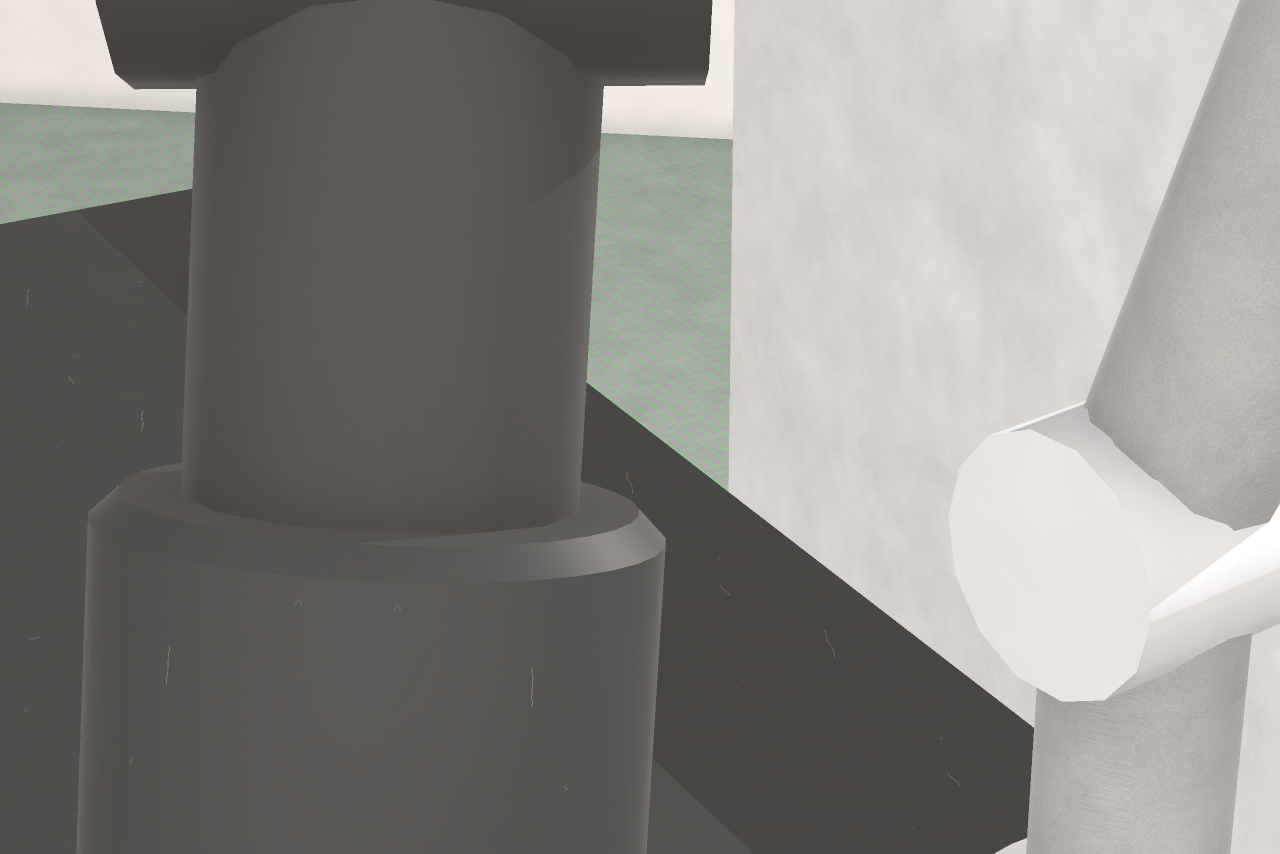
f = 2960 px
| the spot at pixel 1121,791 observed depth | 91.5 centimeters |
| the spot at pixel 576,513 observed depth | 30.7 centimeters |
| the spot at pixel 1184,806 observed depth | 91.8 centimeters |
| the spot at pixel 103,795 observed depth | 29.8 centimeters |
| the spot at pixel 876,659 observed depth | 119.4 centimeters |
